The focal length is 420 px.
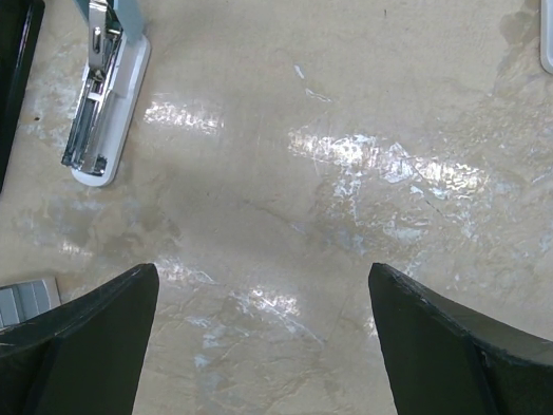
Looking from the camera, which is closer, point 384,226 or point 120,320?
point 120,320

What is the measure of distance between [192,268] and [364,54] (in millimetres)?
175

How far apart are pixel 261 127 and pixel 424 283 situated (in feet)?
0.466

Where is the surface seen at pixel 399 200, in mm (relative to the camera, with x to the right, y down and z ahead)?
(76, -4, 259)

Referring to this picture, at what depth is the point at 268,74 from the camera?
0.875 ft

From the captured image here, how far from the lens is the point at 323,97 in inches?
10.35

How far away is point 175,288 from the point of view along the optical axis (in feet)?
0.910

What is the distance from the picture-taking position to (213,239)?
273 mm

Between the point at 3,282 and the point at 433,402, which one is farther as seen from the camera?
the point at 3,282

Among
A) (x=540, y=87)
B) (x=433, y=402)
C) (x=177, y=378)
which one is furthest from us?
(x=177, y=378)

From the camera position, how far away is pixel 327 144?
263mm

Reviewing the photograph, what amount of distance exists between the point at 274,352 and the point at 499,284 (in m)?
0.146

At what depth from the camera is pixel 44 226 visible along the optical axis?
0.288 metres

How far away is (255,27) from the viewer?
26.7cm

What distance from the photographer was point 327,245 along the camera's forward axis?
0.265 meters

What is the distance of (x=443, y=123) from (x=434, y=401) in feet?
0.653

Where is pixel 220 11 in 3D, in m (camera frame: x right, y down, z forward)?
(-0.036, -0.126, 0.269)

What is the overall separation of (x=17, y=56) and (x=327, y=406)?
1.024 feet

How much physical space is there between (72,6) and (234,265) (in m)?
0.208

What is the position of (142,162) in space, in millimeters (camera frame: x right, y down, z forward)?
(-90, -30, 278)

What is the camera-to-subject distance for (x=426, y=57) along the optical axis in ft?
0.837

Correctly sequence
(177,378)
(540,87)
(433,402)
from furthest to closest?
(177,378), (540,87), (433,402)
